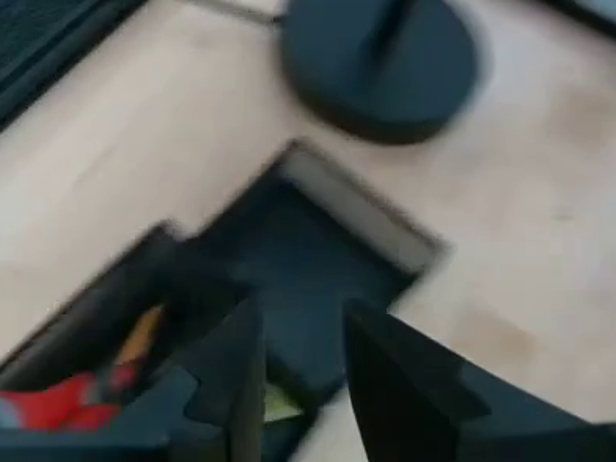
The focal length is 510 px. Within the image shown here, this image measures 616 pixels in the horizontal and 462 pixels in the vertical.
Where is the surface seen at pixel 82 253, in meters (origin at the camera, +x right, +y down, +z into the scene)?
(-0.131, 0.013, 0.283)

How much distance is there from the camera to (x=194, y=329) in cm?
19.7

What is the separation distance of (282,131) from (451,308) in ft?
0.518

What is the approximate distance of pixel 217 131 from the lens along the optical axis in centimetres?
33.6

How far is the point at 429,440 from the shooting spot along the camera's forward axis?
67 millimetres

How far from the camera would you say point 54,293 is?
10.67 inches

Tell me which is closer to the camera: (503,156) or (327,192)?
(327,192)

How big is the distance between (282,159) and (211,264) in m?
0.113

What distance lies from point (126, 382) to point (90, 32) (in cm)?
25.3

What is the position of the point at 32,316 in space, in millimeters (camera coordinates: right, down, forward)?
(-151, 47, 263)

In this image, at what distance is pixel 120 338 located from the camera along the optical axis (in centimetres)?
20.3

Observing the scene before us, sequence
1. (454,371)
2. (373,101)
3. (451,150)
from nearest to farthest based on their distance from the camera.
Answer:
1. (454,371)
2. (373,101)
3. (451,150)

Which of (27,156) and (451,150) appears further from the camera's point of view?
(451,150)

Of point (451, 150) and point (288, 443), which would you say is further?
point (451, 150)

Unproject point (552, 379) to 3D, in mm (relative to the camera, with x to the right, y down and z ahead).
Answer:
(141, 87, 313)

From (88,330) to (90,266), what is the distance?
100 mm

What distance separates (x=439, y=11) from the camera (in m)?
0.387

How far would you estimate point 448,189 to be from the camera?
0.355 m

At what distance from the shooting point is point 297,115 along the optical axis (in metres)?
0.355

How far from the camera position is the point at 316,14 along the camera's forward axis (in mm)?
362

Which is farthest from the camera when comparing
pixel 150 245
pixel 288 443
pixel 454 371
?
pixel 288 443

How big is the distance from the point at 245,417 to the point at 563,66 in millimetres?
442

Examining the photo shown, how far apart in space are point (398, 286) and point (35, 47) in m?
0.278
